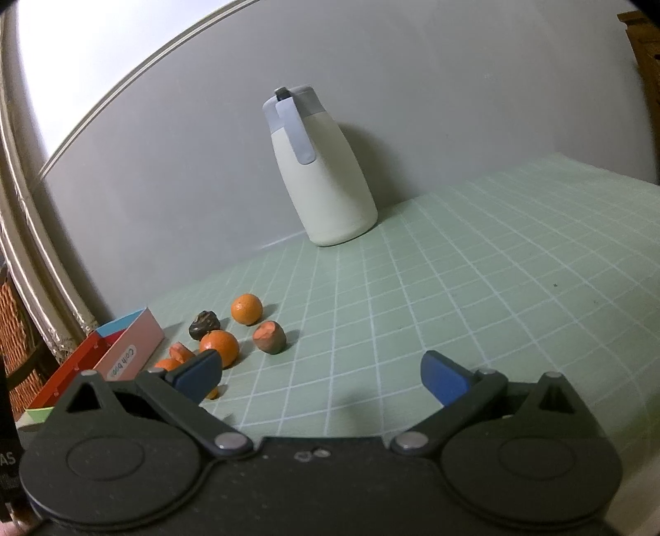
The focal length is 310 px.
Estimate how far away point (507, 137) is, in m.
0.49
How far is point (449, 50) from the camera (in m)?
0.43
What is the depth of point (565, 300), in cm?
17.4
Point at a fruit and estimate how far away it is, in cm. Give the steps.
Location: (269, 337)
Edge pixels: (258, 326), (282, 350)
Apparent size = sqrt((282 - 258)**2 + (350 - 326)**2) = 34 px
Physical size ~ 3.3 cm
Distance = focal length * physical size / apparent size = 310 * 3.3 / 34 = 30.1 cm
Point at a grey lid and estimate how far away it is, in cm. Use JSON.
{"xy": [311, 102], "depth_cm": 41.7}
